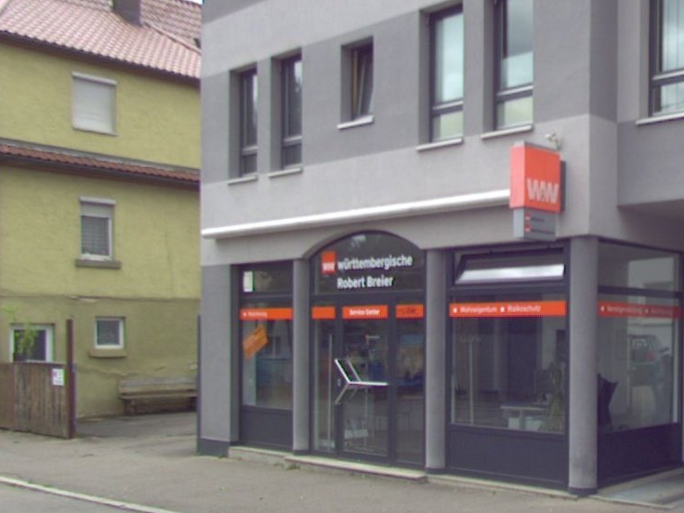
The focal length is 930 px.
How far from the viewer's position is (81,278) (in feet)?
75.3

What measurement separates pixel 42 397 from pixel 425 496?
11.2 meters

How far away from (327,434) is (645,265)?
512cm

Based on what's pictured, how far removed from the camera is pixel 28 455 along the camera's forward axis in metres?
16.8

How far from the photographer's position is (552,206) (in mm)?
9621

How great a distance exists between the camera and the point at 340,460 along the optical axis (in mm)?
12540

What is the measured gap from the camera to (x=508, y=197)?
10103 mm

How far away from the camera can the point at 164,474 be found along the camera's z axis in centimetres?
1330

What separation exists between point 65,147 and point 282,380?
1033 centimetres

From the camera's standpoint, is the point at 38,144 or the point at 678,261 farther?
the point at 38,144

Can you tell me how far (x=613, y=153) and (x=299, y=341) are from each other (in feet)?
17.7

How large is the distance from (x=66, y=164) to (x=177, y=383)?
5583 mm

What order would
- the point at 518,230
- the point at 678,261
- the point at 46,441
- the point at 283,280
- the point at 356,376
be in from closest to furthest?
the point at 518,230 → the point at 678,261 → the point at 356,376 → the point at 283,280 → the point at 46,441

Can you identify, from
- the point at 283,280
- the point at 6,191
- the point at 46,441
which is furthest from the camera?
the point at 6,191

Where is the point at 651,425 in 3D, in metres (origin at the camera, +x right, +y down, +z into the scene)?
(3.94, 2.08, 11.26)

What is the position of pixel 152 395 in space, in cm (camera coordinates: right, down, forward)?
(-451, 335, 2383)

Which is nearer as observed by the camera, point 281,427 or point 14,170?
point 281,427

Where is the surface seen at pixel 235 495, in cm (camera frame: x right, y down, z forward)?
(-123, 275, 1117)

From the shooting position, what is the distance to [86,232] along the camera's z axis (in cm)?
2360

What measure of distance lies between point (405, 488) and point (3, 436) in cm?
1182

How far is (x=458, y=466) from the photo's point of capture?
1095 cm

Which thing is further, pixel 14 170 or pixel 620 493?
pixel 14 170

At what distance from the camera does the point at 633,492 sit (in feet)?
31.6
